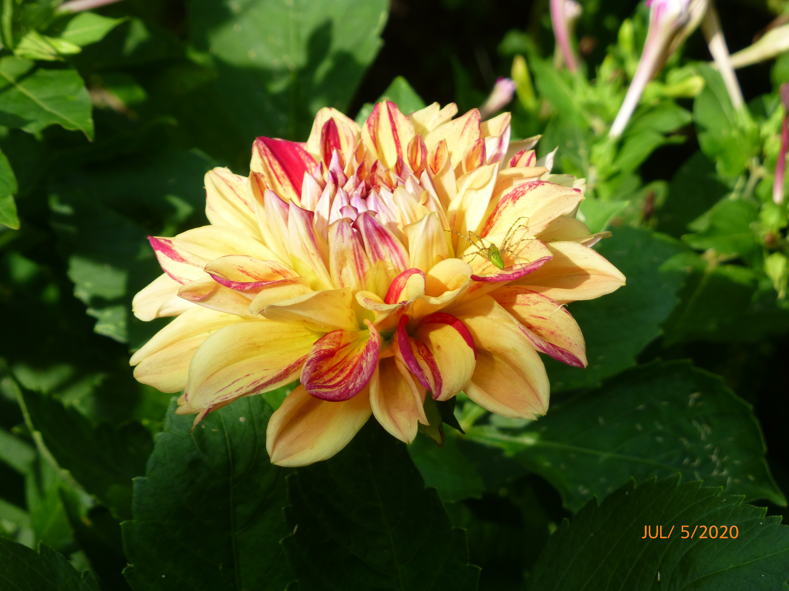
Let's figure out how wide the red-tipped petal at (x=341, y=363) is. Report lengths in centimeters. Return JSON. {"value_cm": 1.8}
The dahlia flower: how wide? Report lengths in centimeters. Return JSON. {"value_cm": 10.1}
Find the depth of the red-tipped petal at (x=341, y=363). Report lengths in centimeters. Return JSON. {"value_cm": 18.1}
